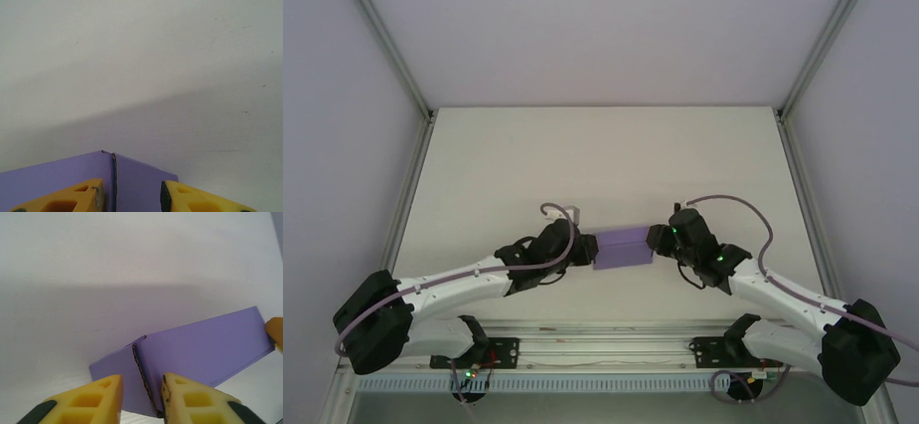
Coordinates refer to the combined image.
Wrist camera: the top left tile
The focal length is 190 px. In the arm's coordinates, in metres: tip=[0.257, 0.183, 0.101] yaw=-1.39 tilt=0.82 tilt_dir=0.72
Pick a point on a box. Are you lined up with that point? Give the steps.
Box: at (47, 183)
Going straight down, the gripper lands at: (184, 177)
Offset right in the picture ≈ -0.064 m
Offset up in the picture ≈ 0.001 m
Picture right, in the arm's axes = (cos(yaw), sin(yaw)) = (cos(-1.39), sin(-1.39)) = (0.180, -0.984)
Picture up, in the arm's axes = (-sin(yaw), cos(yaw)) = (0.984, 0.180)
Move = offset right × picture right + offset up × picture up = -0.064 × (0.180, -0.984) + 0.001 × (0.984, 0.180) = (-0.011, 0.063) m
New position = tip + move = (0.257, 0.183) + (-0.011, 0.063) = (0.246, 0.246) m
Distance to move = √((-0.011)² + 0.063²) = 0.064 m
Lined up (within 0.02 m)? 0.064 ≥ 0.02, so no
